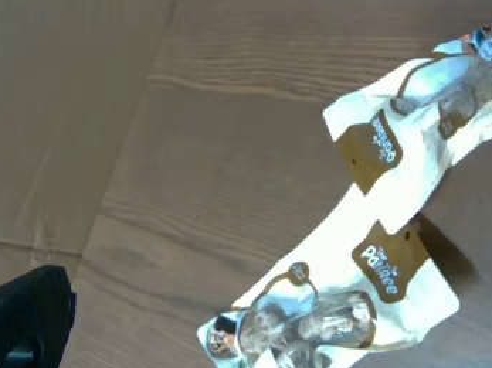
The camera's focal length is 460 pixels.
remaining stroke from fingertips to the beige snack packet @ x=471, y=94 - 11.8 inches
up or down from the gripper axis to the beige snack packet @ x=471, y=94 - Down
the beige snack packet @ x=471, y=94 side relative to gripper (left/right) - Right
